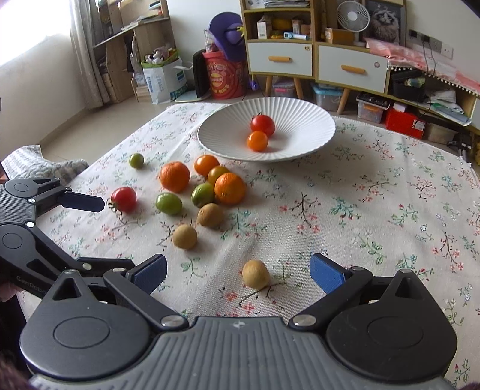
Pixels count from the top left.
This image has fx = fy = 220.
how wide is the brown fruit, more than 40 mm?
[A] No [B] Yes

[A] No

How far is the flowered tablecloth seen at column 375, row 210 to the brown fruit seen at column 256, row 274?
[A] 696 mm [B] 344 mm [C] 170 mm

[C] 170 mm

